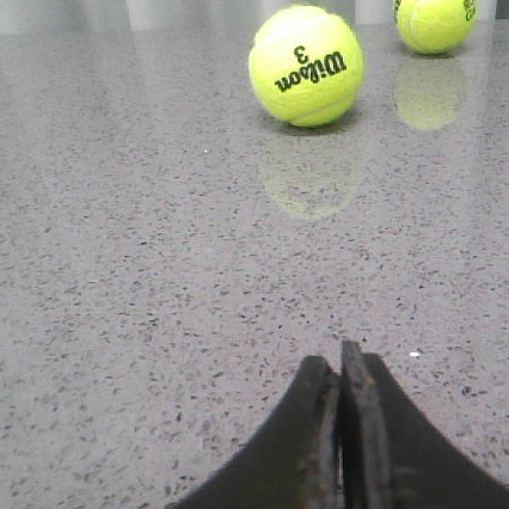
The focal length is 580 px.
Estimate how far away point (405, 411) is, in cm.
9.0
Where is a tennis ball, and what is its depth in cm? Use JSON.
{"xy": [306, 56], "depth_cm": 32.7}
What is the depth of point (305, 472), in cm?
7.3
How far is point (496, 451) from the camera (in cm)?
16.1
